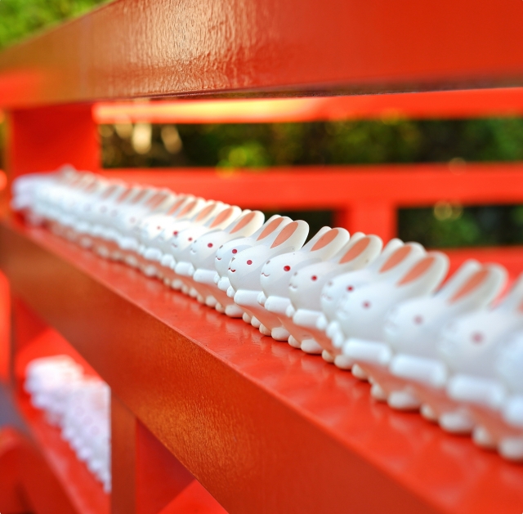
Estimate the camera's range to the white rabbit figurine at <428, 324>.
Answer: 0.548 metres
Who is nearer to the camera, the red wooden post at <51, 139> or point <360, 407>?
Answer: Point <360, 407>
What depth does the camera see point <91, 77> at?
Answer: 0.986 metres
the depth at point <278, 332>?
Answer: 0.689 metres
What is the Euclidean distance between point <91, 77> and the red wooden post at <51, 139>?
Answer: 0.518 metres
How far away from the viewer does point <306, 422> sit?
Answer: 0.556 metres
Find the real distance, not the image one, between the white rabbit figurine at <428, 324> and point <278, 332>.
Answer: 0.156 metres
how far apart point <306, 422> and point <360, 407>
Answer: 0.031 metres
